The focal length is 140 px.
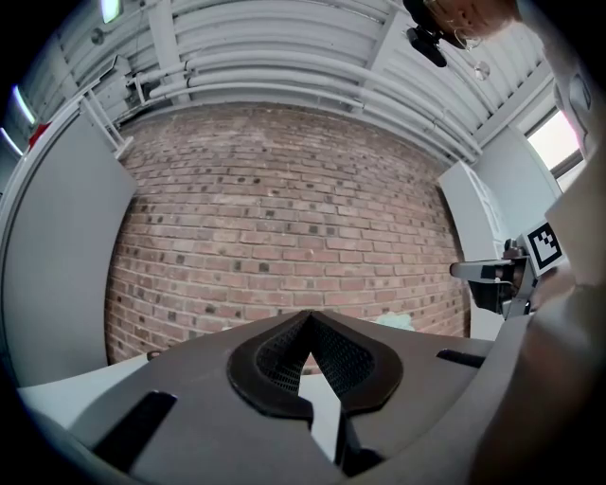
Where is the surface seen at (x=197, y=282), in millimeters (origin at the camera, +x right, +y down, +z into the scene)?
(-420, 158, 462)

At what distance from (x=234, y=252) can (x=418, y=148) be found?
1.942 m

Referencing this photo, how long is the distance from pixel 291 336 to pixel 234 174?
768mm

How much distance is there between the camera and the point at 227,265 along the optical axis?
0.507 metres

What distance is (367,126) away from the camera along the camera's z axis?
1055 millimetres

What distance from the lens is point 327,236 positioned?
2.040 ft

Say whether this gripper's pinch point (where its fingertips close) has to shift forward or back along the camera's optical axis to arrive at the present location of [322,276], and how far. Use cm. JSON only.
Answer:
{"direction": "forward", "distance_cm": 45.4}

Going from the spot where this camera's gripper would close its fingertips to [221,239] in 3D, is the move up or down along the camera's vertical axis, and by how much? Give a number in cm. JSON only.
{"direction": "up", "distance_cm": 6.4}

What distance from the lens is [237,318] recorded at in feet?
1.491

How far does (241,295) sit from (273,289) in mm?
119

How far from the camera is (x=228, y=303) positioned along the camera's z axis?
0.465 m

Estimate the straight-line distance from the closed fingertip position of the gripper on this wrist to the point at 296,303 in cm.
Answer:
44.3

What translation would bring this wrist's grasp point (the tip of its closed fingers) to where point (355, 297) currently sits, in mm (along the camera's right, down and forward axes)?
(196, 181, 449)

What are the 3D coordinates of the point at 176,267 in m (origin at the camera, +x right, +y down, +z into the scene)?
(-0.528, 0.105, 0.460)

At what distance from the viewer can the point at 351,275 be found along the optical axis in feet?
1.924

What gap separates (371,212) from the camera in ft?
2.331

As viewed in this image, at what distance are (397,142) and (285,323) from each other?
1.654 meters

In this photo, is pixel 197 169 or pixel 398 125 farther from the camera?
pixel 398 125

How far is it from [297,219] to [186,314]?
0.599 metres

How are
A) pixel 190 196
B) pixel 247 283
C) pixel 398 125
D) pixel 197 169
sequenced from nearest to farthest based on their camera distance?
pixel 247 283
pixel 190 196
pixel 197 169
pixel 398 125

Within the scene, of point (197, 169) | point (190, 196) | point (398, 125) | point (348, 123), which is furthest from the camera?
point (398, 125)

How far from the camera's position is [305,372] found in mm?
430

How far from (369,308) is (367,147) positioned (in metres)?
1.077

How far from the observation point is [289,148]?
75.7 cm

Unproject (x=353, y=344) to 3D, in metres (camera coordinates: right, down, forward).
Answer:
(0.024, 0.053, 0.063)

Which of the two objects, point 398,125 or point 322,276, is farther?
point 398,125
